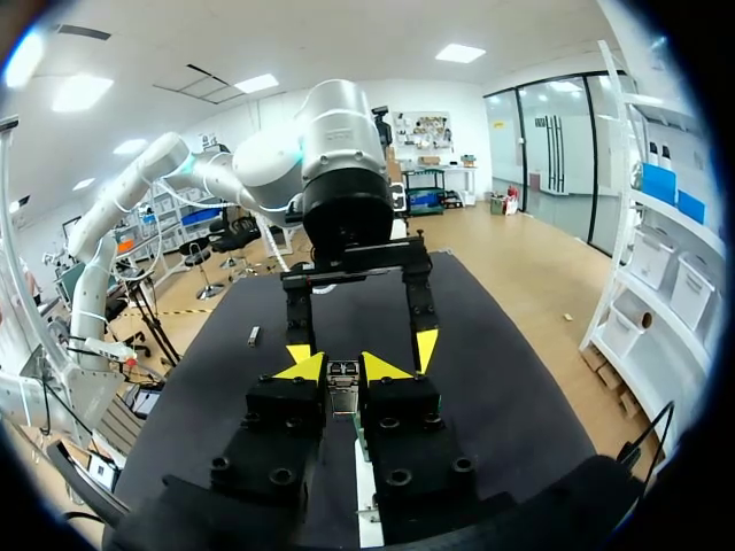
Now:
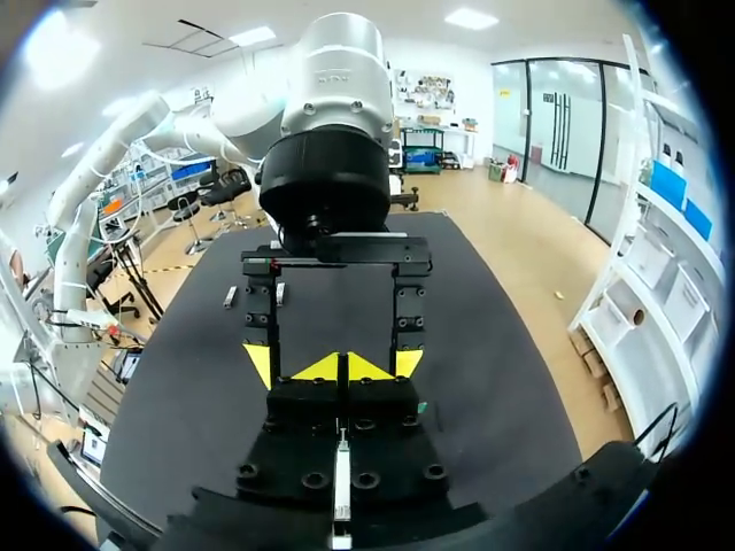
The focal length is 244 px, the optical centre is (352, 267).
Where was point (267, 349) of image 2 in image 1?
moved
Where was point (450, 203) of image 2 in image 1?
[455, 241]
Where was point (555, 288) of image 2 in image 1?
[563, 311]
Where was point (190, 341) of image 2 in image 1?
[215, 376]
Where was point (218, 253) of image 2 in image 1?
[239, 292]
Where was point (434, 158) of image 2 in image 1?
[437, 199]
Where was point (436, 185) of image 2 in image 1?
[440, 225]
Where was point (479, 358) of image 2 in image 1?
[490, 377]
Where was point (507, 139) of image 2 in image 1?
[505, 170]
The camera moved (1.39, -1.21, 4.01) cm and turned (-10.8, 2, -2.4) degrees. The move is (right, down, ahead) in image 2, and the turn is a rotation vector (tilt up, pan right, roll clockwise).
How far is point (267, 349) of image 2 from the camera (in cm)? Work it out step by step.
In image 1: it moved, so can't triangulate
Estimated depth: about 16.0 cm
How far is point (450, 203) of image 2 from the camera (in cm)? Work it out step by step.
In image 1: (455, 241)
Lens distortion: too large to triangulate
Estimated depth: about 249.7 cm
